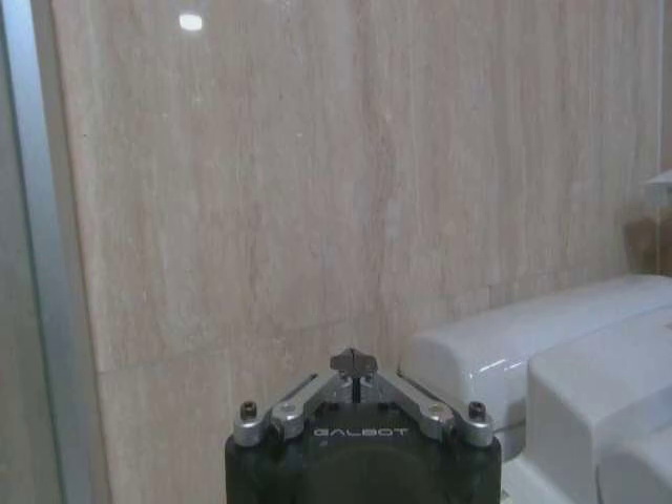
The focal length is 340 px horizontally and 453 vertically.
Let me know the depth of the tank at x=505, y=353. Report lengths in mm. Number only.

372

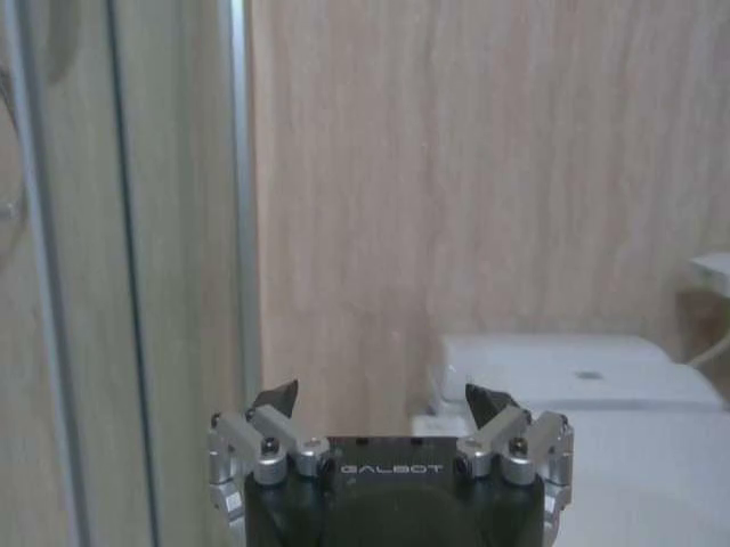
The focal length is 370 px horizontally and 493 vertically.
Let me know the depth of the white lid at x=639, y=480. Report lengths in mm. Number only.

443

